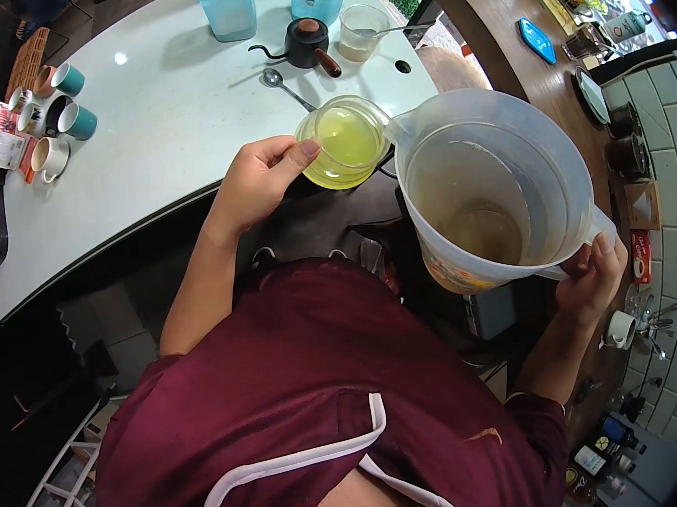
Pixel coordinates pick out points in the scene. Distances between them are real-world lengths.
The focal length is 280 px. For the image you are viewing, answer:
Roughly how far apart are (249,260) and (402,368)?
4.063 feet

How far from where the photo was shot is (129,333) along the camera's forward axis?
1.314 m

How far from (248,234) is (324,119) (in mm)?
1107

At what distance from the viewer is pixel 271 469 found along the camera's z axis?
10.4cm

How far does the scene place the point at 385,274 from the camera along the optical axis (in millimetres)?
1223

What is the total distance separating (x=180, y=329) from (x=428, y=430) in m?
0.274

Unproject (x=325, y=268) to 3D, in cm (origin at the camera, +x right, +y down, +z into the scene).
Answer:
(-2.0, 2.3, 43.6)

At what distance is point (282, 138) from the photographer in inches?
9.61

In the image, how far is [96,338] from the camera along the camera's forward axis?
3.759 ft

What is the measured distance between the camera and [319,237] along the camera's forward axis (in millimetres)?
1439

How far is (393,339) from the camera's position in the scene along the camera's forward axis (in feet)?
0.914

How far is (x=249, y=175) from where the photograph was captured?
9.10 inches

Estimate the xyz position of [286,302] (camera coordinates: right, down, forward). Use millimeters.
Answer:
(-59, 56, 314)

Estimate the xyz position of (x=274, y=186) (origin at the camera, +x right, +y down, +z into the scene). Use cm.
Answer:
(-5.6, -5.9, 23.5)

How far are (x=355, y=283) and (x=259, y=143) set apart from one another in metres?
0.232

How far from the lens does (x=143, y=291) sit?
4.431ft
